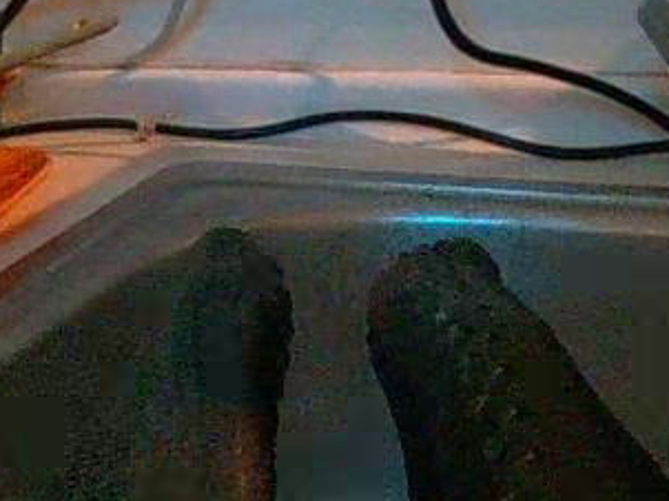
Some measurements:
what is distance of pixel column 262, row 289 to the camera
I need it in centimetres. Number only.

8.9

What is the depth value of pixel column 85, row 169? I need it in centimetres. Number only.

42.6

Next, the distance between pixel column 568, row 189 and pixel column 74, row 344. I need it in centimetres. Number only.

20.8

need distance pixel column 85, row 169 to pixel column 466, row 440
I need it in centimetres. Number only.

38.3

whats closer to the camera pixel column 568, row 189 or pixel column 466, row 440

pixel column 466, row 440

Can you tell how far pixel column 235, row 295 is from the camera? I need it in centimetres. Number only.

8.5

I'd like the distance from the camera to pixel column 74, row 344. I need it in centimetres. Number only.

29.9

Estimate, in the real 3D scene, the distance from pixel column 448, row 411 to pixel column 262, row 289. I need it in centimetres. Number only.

2.4

